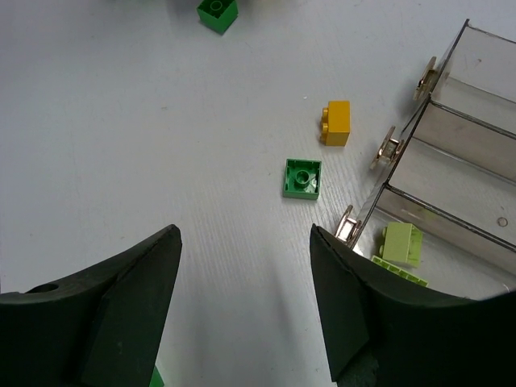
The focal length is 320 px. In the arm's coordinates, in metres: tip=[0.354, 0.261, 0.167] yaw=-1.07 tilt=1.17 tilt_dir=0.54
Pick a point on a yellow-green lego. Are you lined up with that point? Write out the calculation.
Yellow-green lego: at (404, 238)
Spot straight below the gripper: (265, 261)
Offset right in the picture ≈ 0.113 m
Offset up in the picture ≈ 0.015 m
Picture right, in the arm's axes = (cos(yaw), sin(yaw)) = (cos(-1.07), sin(-1.07)) = (0.480, -0.877)
Picture up, in the arm's axes = (-sin(yaw), cos(yaw)) = (0.877, 0.480)
Move = offset right × picture right + offset up × picture up = 0.113 × (0.480, -0.877) + 0.015 × (0.877, 0.480) = (0.067, -0.092) m
New position = tip + move = (0.354, 0.261) + (0.067, -0.092) = (0.421, 0.169) m
Length of the move = √(0.067² + (-0.092)²) = 0.114 m
Lined up (within 0.02 m)? 0.114 ≥ 0.02, so no
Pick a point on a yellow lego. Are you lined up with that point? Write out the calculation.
Yellow lego: at (335, 121)
Spot straight below the gripper: (265, 261)
Offset right in the picture ≈ 0.066 m
Offset up in the picture ≈ 0.121 m
Picture right, in the arm's axes = (cos(yaw), sin(yaw)) = (cos(-1.07), sin(-1.07)) = (0.480, -0.877)
Picture up, in the arm's axes = (-sin(yaw), cos(yaw)) = (0.877, 0.480)
Move = offset right × picture right + offset up × picture up = 0.066 × (0.480, -0.877) + 0.121 × (0.877, 0.480) = (0.138, 0.000) m
New position = tip + move = (0.354, 0.261) + (0.138, 0.000) = (0.492, 0.261) m
Length of the move = √(0.138² + 0.000²) = 0.138 m
Lined up (within 0.02 m)? 0.138 ≥ 0.02, so no
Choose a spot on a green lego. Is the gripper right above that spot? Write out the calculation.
Green lego: at (301, 172)
Spot straight below the gripper: (265, 261)
Offset right in the picture ≈ 0.035 m
Offset up in the picture ≈ 0.078 m
Picture right, in the arm's axes = (cos(yaw), sin(yaw)) = (cos(-1.07), sin(-1.07)) = (0.480, -0.877)
Picture up, in the arm's axes = (-sin(yaw), cos(yaw)) = (0.877, 0.480)
Move = offset right × picture right + offset up × picture up = 0.035 × (0.480, -0.877) + 0.078 × (0.877, 0.480) = (0.085, 0.007) m
New position = tip + move = (0.354, 0.261) + (0.085, 0.007) = (0.439, 0.268) m
Length of the move = √(0.085² + 0.007²) = 0.085 m
Lined up (within 0.02 m)? 0.085 ≥ 0.02, so no
